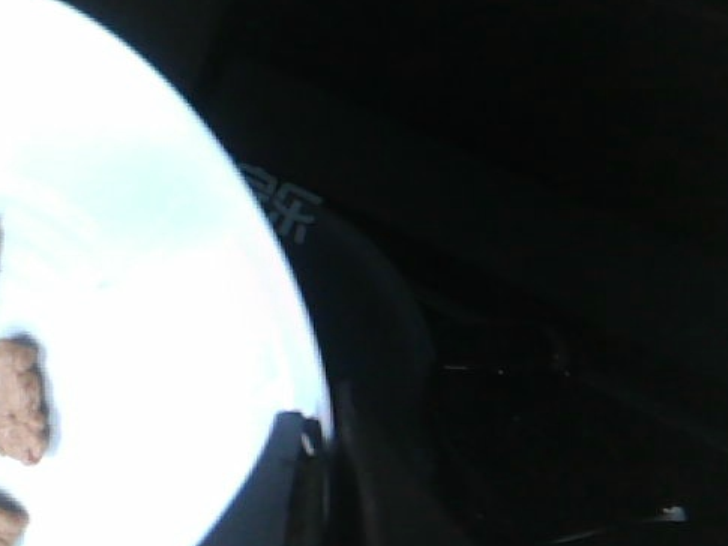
Is pixel (252, 219) less than 56 mm from the camera?
(1) Yes
(2) No
(2) No
Please report the distance between the lens and pixel (515, 378).
(1) 98 mm
(2) 198 mm
(2) 198 mm
Which is closer to the camera if you compare pixel (356, 476) and pixel (545, 423)?
(1) pixel (356, 476)
(2) pixel (545, 423)
(1) pixel (356, 476)
Based on this photo, what's the distance between pixel (356, 476) and pixel (545, 423)?
(1) 59 mm
(2) 116 mm
(2) 116 mm
I'd like the distance from the camera to pixel (484, 525).
(1) 194 mm
(2) 363 mm
(1) 194 mm
Tell me the distance from the viewpoint to pixel (682, 324).
(1) 89 mm
(2) 193 mm
(2) 193 mm
What's the distance to pixel (650, 476) from the camera position?
(1) 190 mm
(2) 101 mm
(1) 190 mm
